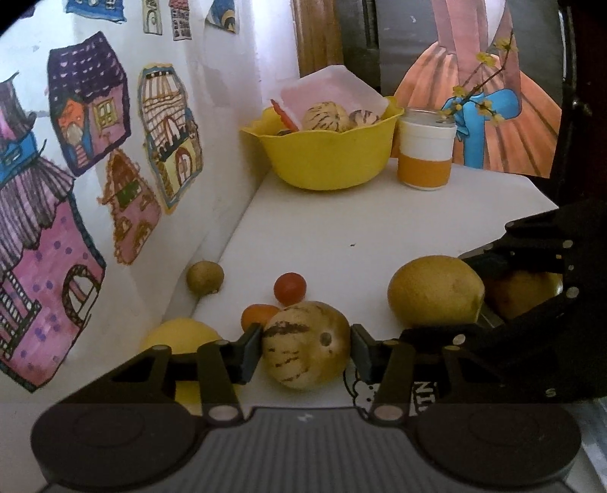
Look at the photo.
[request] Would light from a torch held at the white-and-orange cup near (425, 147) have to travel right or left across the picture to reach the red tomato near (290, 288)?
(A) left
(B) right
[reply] A
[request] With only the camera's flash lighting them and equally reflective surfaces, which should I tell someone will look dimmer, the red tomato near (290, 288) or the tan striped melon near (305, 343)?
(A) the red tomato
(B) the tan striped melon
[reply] A
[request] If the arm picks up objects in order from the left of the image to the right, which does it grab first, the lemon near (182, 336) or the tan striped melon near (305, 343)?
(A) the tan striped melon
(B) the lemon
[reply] B
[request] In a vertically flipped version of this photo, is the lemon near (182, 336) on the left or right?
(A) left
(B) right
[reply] A
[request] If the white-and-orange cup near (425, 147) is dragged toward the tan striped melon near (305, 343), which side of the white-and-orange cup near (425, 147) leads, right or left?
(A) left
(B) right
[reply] A
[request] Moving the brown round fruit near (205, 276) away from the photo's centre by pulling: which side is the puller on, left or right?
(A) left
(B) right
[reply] A
